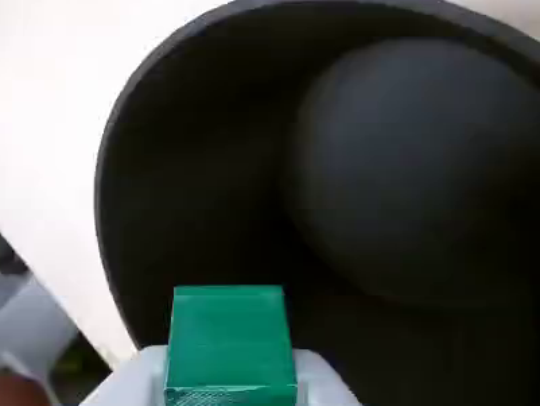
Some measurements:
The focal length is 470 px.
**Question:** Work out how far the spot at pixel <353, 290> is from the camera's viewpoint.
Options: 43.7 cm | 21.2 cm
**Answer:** 21.2 cm

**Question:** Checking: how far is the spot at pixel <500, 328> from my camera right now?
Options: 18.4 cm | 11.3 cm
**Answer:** 18.4 cm

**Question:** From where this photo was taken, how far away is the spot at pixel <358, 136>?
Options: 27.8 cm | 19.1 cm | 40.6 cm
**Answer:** 19.1 cm

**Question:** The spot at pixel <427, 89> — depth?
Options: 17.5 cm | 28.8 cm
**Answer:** 17.5 cm

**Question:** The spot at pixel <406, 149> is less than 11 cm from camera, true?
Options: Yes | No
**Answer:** No

